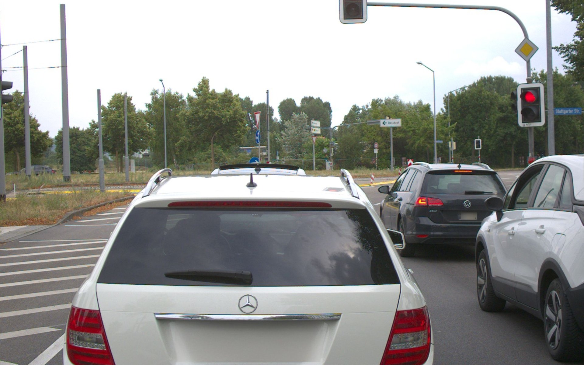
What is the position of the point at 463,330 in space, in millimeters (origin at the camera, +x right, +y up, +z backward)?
(1566, -1356, -9402)

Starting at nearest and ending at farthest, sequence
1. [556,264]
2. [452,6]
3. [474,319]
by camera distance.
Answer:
[556,264] < [474,319] < [452,6]

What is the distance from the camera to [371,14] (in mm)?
24067

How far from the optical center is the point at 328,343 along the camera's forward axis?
4.32 metres

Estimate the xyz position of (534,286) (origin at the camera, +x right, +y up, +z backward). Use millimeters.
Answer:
(2011, -881, -8581)

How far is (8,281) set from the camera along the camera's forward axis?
12.9m

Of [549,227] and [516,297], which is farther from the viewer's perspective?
[516,297]

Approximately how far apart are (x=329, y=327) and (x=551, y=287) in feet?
13.7

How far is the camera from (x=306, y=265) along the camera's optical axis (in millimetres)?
5004

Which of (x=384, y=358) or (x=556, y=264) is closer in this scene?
(x=384, y=358)

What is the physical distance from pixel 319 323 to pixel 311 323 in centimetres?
3

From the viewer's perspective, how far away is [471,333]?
30.2ft

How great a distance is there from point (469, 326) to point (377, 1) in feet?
50.6

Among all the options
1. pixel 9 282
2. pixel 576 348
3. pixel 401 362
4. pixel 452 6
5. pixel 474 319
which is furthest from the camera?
pixel 452 6

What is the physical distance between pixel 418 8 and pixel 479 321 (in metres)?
15.2

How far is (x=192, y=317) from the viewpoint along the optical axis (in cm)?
427

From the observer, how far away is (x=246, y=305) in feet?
14.1

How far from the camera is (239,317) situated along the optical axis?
4.26 metres

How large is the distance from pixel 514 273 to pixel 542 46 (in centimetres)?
1545

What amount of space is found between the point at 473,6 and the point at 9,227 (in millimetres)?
11586

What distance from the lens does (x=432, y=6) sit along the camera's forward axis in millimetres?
24228

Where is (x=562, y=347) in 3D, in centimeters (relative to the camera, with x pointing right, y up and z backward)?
(206, -127, -788)

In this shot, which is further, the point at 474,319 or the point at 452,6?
the point at 452,6
